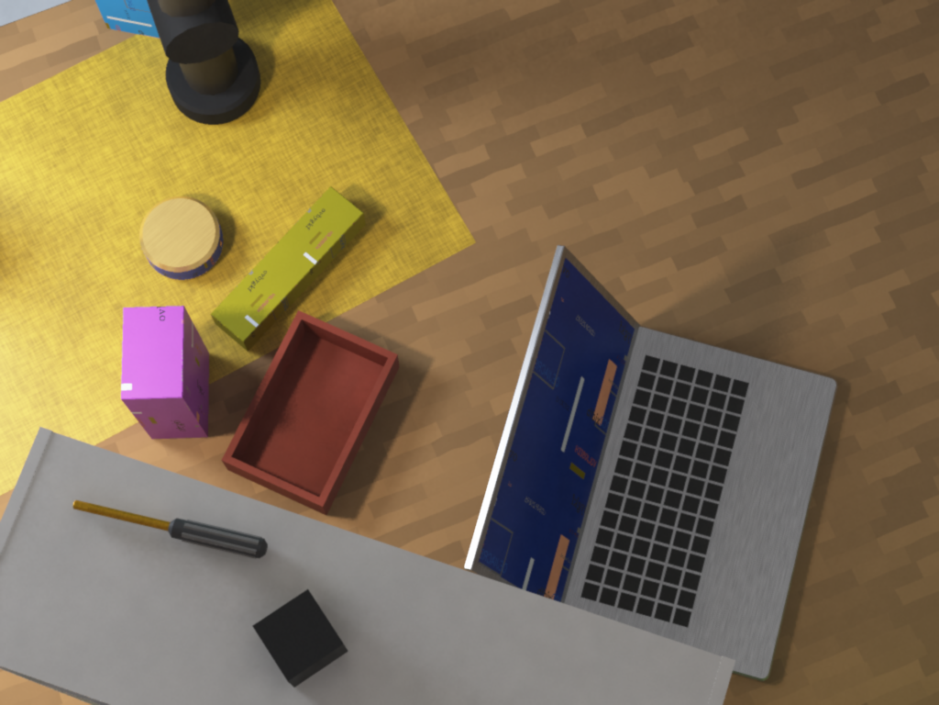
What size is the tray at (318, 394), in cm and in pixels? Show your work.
Real size ≈ 17.9 cm
Edges: (272, 490), (349, 333)
Apparent size = √((349 - 272)² + (490 - 333)²) = 175 px
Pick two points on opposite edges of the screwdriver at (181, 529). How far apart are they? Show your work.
Real size ≈ 12.9 cm
Edges: (73, 504), (266, 549)
Apparent size = √((266 - 73)² + (549 - 504)²) = 198 px
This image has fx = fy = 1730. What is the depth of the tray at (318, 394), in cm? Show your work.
Distance = focal length × real size / apparent size = 1730 × 17.9 / 175 = 177.0 cm
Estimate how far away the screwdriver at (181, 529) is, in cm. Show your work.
Distance = focal length × real size / apparent size = 1730 × 12.9 / 198 = 112.7 cm
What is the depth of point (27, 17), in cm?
193.5
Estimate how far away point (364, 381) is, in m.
1.813
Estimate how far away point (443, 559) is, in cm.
176.4
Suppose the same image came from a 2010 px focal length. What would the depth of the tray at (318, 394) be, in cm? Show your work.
Distance = focal length × real size / apparent size = 2010 × 17.9 / 175 = 205.6 cm
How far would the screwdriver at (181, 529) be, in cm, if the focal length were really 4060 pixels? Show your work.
Distance = focal length × real size / apparent size = 4060 × 12.9 / 198 = 264.5 cm
